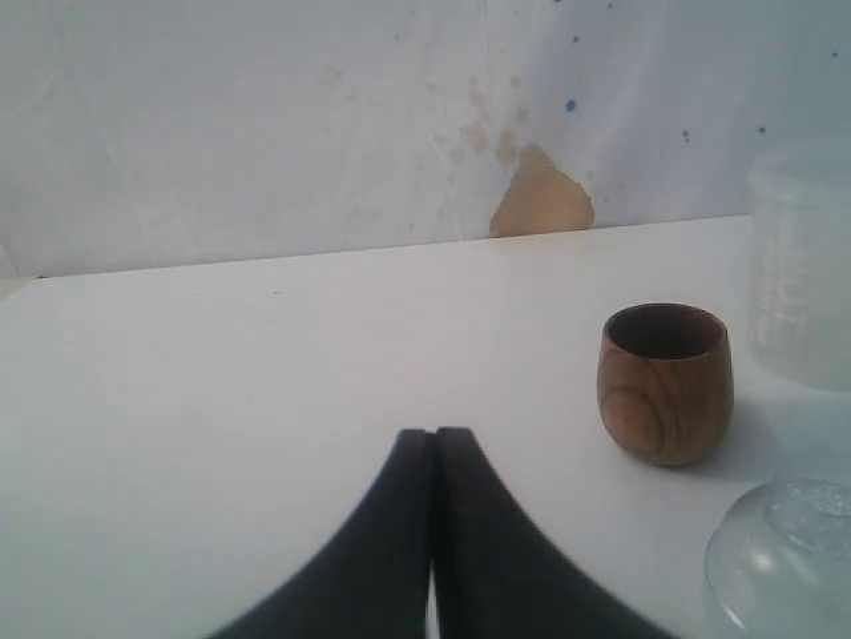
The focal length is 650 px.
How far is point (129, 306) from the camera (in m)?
0.68
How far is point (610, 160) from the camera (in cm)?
68.0
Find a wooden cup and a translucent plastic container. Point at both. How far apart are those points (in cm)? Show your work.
Wooden cup: at (666, 369), depth ≈ 34.4 cm
Translucent plastic container: at (799, 340), depth ≈ 41.9 cm
Difference in the image plane ≈ 11.2 cm
Depth difference = 41.9 - 34.4 = 7.5 cm
Straight-line distance = sqrt(difference in the image plane^2 + depth difference^2) = sqrt(11.2^2 + 7.5^2) = 13.5 cm
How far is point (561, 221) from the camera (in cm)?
71.3
